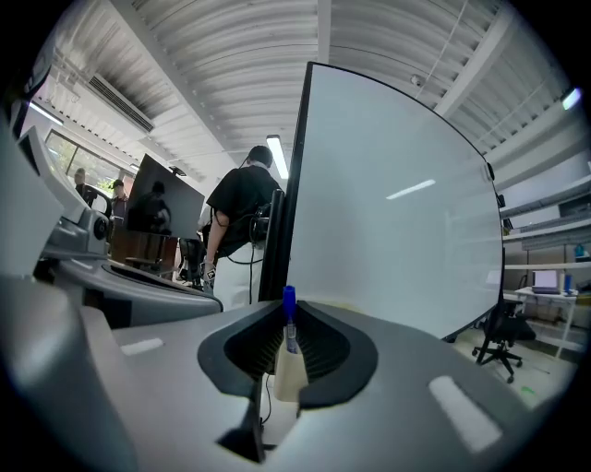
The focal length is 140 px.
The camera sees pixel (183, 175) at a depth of 138.7 centimeters.
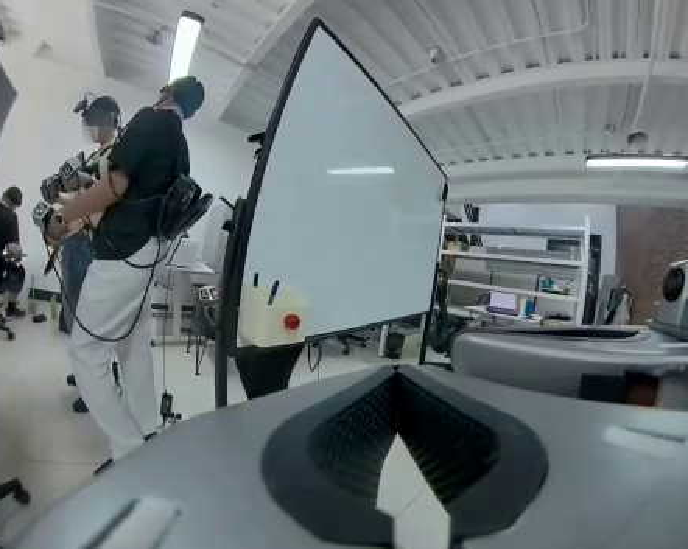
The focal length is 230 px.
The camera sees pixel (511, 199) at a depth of 292.4 centimeters.
